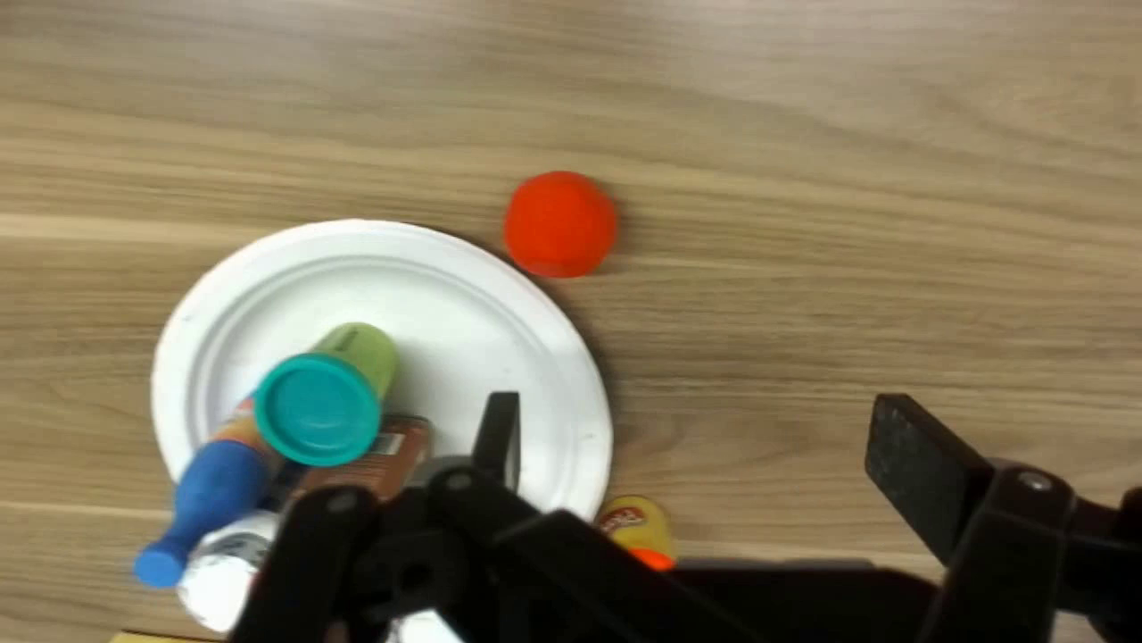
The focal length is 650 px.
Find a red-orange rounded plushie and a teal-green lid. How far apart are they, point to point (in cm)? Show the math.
Red-orange rounded plushie: pixel (560, 224), depth ≈ 24.6 cm
Teal-green lid: pixel (315, 396), depth ≈ 26.7 cm
Gap across the image ≈ 12.1 cm
Depth gap = 26.7 − 24.6 = 2.1 cm
Straight-line distance = √(gap across the image² + depth gap²) = √(12.1² + 2.1²) = 12.3 cm
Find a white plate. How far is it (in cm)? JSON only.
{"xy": [390, 275], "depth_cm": 29.9}
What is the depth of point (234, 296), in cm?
29.1
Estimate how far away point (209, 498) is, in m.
0.26
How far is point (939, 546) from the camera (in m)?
0.13
